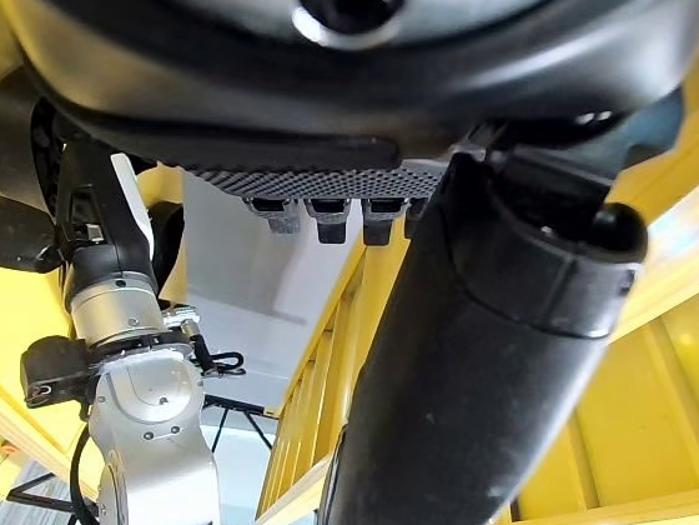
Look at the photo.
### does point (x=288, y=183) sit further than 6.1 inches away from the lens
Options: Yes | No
No

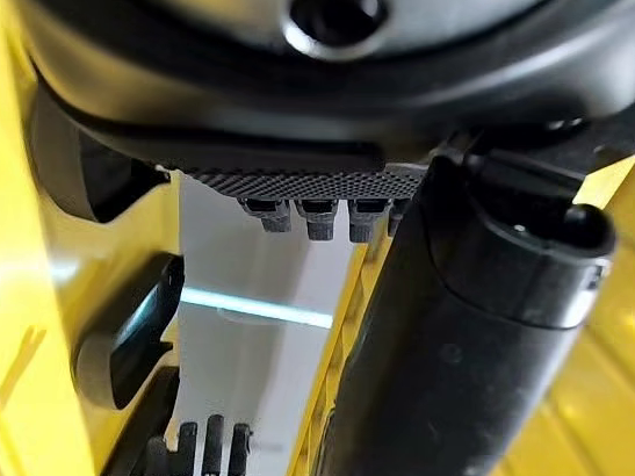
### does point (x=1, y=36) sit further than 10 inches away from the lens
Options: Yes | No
No

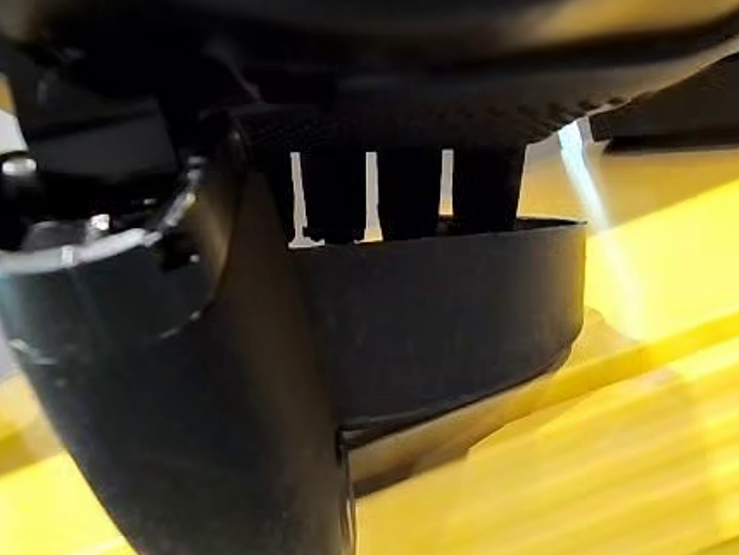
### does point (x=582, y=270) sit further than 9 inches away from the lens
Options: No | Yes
No

